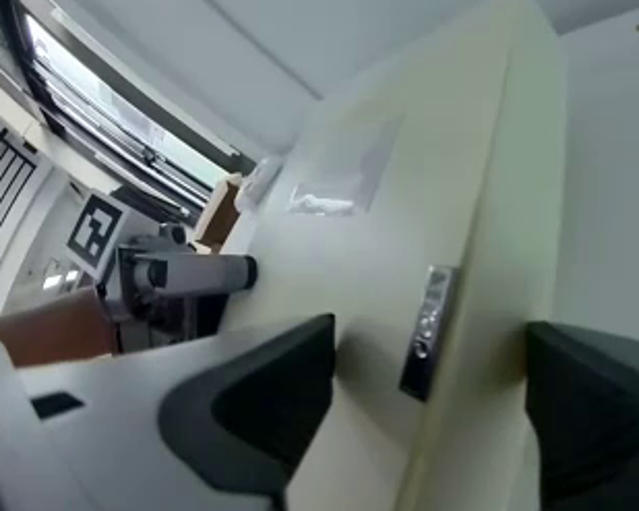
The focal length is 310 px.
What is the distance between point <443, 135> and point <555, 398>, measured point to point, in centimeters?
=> 9.2 cm.
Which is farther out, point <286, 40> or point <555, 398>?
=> Point <286, 40>.
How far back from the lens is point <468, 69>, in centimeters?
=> 9.4 cm.
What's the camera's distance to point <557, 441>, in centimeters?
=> 6.6 cm.
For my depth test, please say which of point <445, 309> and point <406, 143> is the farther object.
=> Point <406, 143>.
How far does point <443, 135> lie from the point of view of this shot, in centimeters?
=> 10.0 cm.
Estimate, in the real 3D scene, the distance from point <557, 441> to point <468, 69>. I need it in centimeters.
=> 12.8 cm.
